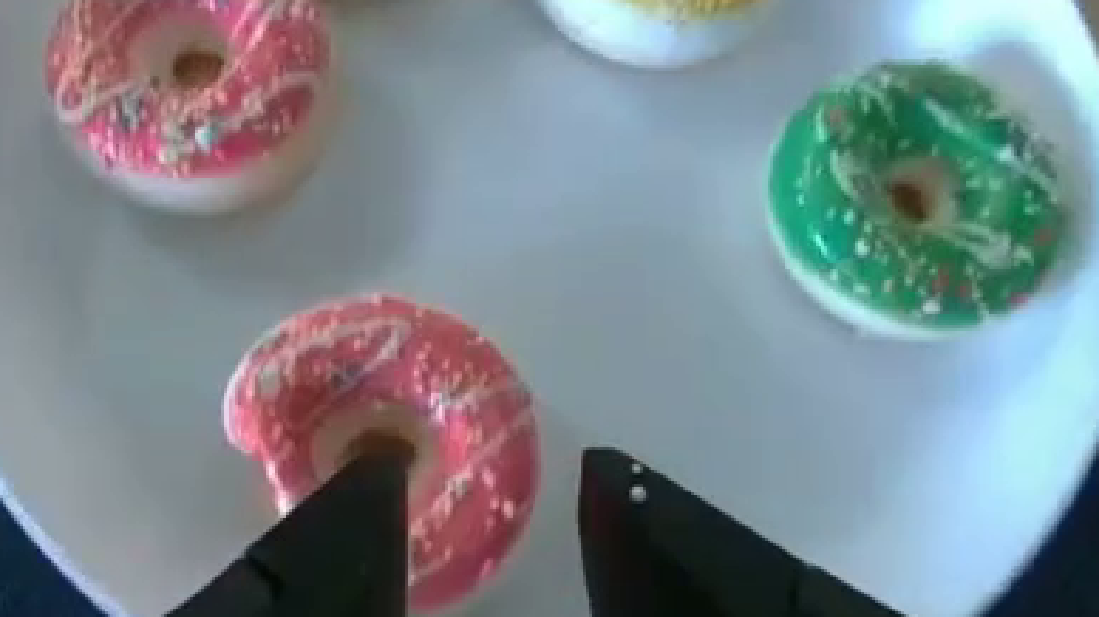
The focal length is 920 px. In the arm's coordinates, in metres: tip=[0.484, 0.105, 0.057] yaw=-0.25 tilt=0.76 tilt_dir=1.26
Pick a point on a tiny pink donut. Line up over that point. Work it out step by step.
Tiny pink donut: at (423, 394)
Where the gripper would land: (495, 526)
Gap right in the picture ≈ -0.010 m
Gap up in the picture ≈ 0.018 m
Picture right, in the arm's axes = (cos(yaw), sin(yaw)) = (cos(-0.25), sin(-0.25)) = (0.969, -0.247)
Picture up, in the arm's axes = (-sin(yaw), cos(yaw)) = (0.247, 0.969)
Move = gap right × picture right + gap up × picture up = -0.010 × (0.969, -0.247) + 0.018 × (0.247, 0.969) = (-0.005, 0.020) m
Goal = tip + move = (0.484, 0.105) + (-0.005, 0.020) = (0.479, 0.125) m
Distance to move = √((-0.005)² + 0.020²) = 0.021 m
Lined up already (within 0.02 m)? 0.021 ≥ 0.02, so no
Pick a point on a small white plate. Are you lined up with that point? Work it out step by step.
Small white plate: at (26, 355)
Where the gripper would land: (495, 526)
Gap right in the picture ≈ -0.068 m
Gap up in the picture ≈ 0.025 m
Picture right, in the arm's axes = (cos(yaw), sin(yaw)) = (cos(-0.25), sin(-0.25)) = (0.969, -0.247)
Picture up, in the arm's axes = (-sin(yaw), cos(yaw)) = (0.247, 0.969)
Move = gap right × picture right + gap up × picture up = -0.068 × (0.969, -0.247) + 0.025 × (0.247, 0.969) = (-0.060, 0.041) m
Goal = tip + move = (0.484, 0.105) + (-0.060, 0.041) = (0.424, 0.146) m
Distance to move = √((-0.060)² + 0.041²) = 0.073 m
Lined up (within 0.02 m)? 0.073 ≥ 0.02, so no
